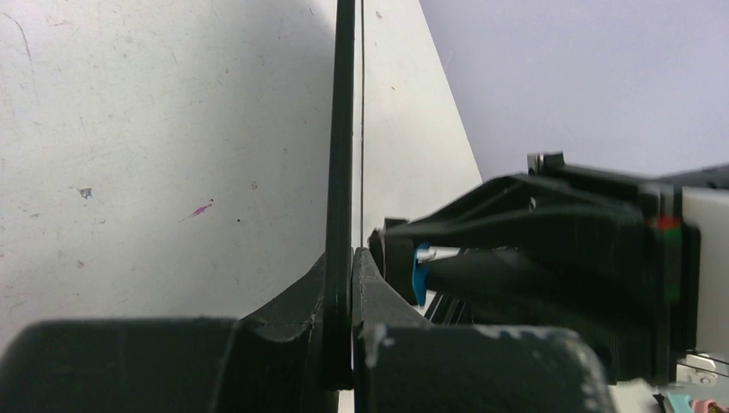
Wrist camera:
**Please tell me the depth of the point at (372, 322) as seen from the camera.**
76 mm

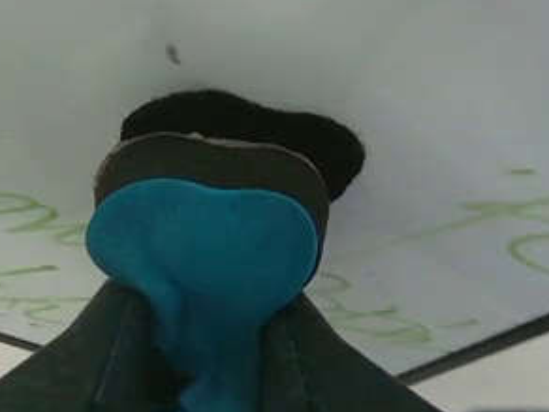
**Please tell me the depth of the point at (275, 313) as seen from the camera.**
121 mm

